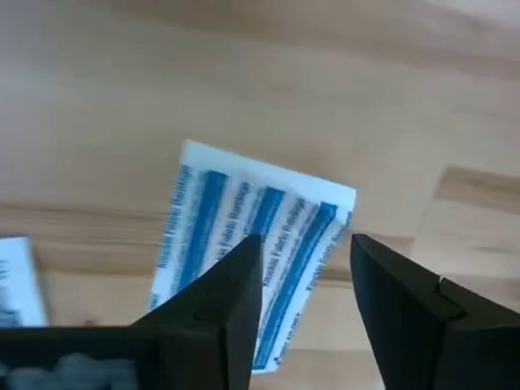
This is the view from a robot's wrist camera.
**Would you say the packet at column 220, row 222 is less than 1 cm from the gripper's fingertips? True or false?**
false

